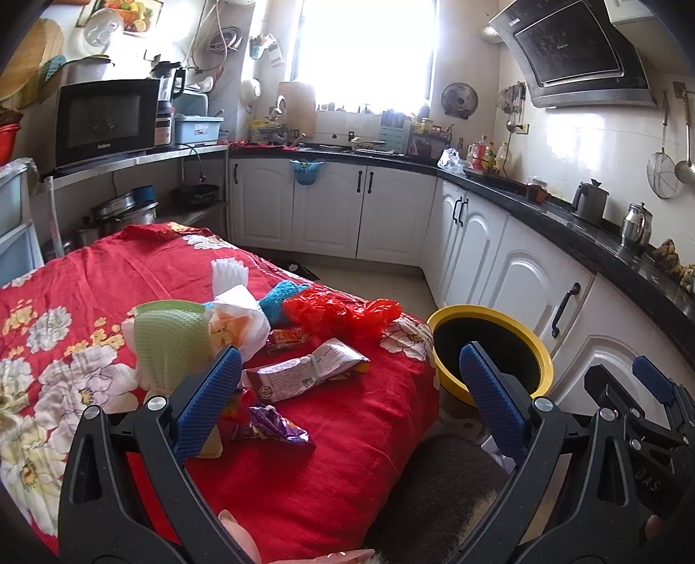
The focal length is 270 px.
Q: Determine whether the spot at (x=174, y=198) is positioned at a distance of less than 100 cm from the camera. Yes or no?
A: No.
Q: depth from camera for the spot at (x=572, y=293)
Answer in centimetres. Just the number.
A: 38.6
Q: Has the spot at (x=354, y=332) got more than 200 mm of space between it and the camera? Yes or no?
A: Yes.
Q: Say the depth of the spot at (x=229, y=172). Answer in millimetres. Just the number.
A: 1453
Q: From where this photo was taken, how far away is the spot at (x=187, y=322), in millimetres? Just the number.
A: 171
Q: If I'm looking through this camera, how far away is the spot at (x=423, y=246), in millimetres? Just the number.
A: 1621
